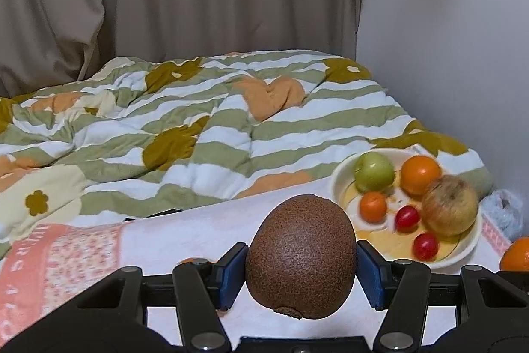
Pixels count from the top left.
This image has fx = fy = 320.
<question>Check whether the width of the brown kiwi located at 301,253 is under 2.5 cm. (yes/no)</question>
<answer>No</answer>
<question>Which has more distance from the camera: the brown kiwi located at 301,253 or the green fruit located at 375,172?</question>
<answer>The green fruit</answer>
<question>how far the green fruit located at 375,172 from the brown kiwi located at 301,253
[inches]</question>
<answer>Roughly 11.1 in</answer>
